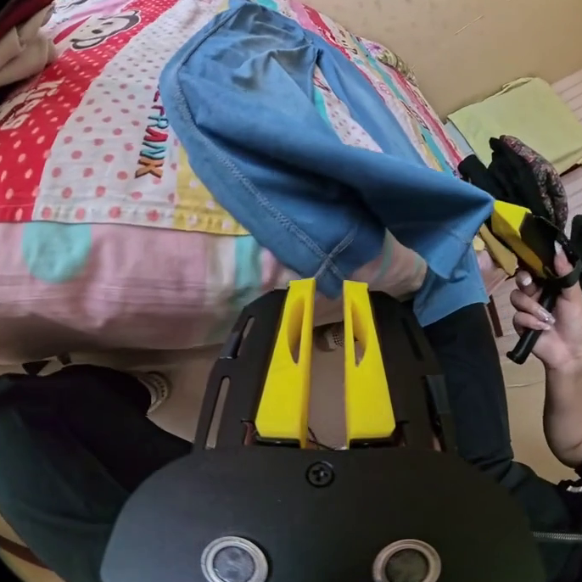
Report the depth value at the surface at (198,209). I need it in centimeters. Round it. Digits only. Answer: 22
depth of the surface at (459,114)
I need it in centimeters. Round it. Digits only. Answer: 183
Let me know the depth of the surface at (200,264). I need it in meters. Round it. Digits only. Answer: 0.23
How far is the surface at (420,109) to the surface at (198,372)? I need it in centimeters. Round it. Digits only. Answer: 188
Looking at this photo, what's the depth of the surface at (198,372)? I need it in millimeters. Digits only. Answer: 854
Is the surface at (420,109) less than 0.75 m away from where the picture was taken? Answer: no
